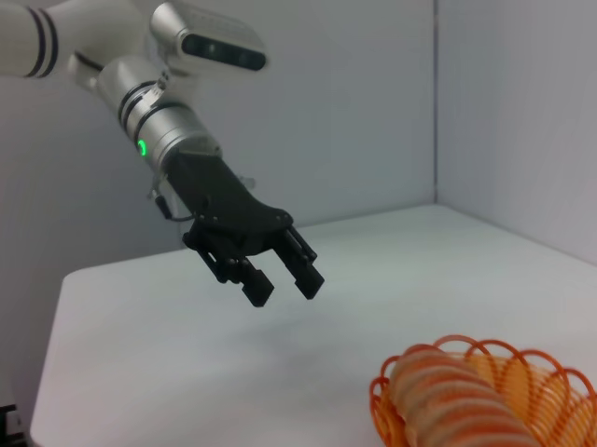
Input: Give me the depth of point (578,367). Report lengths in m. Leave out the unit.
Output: 0.445
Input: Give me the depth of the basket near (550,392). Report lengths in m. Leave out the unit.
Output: 0.368
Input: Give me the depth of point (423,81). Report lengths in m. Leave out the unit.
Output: 0.859
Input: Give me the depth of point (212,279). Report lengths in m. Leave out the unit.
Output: 0.704
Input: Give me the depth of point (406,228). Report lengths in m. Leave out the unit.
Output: 0.828
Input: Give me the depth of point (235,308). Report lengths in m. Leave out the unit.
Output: 0.614
